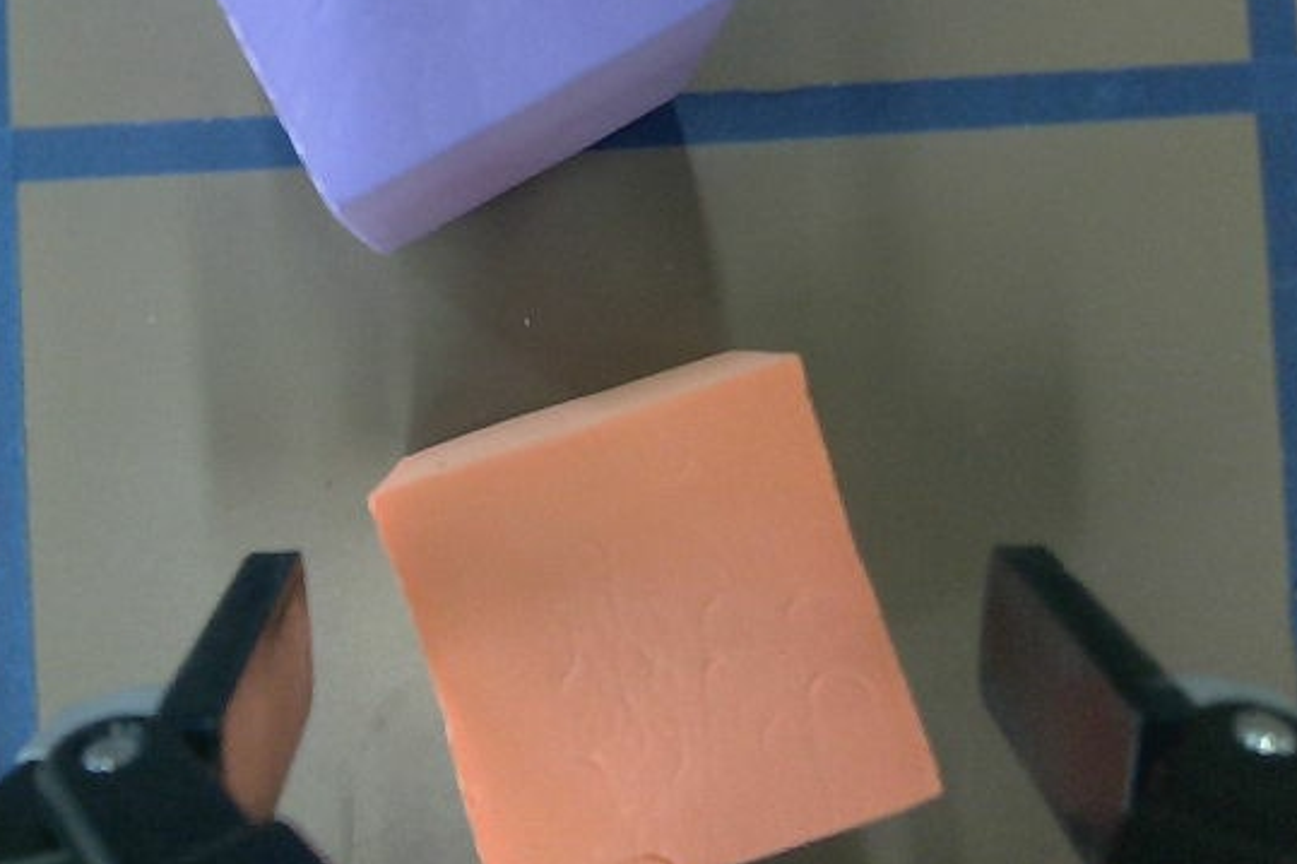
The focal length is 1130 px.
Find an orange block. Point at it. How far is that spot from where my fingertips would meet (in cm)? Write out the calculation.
Where the fingertips would meet: at (644, 577), depth: about 15.9 cm
Orange block: at (674, 694), depth: about 14.5 cm
Ahead = object depth - fingertip depth = 14.5 - 15.9 = -1.4 cm
Right of the fingertips: about 0.3 cm
Down from the fingertips: about 1.2 cm
Straight-line distance = sqrt(ahead^2 + right^2 + down^2) = sqrt((-1.4)^2 + 0.3^2 + 1.2^2) = 1.9 cm
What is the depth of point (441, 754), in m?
0.203
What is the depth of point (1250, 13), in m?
0.213
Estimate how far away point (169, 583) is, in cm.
20.2
